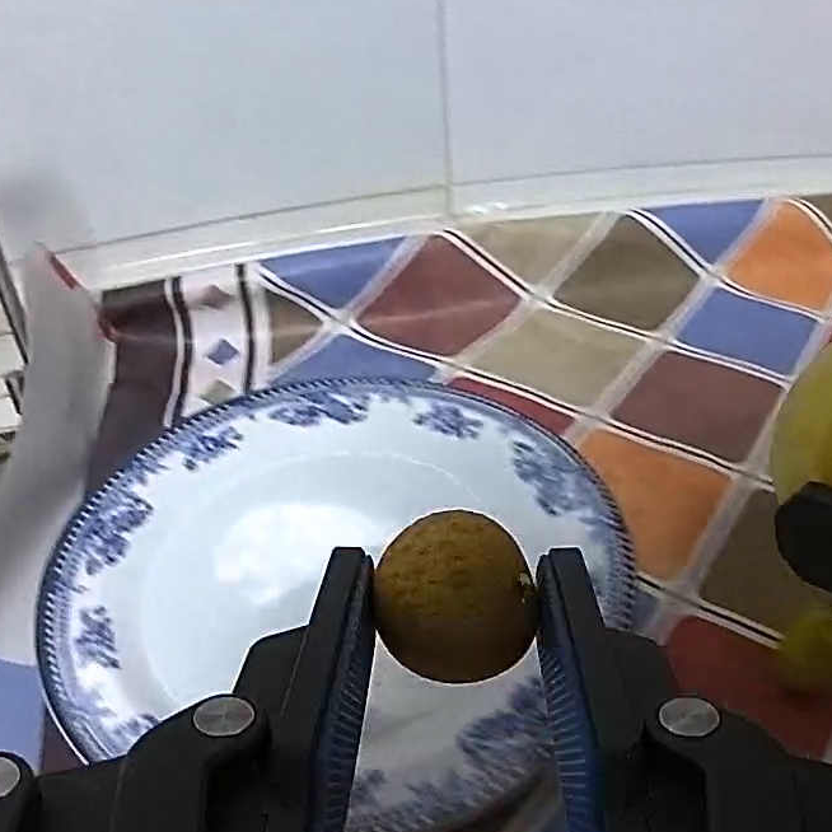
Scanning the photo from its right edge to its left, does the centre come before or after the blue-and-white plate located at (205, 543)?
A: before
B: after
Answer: A
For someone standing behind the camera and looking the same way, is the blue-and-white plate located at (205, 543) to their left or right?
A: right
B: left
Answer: B
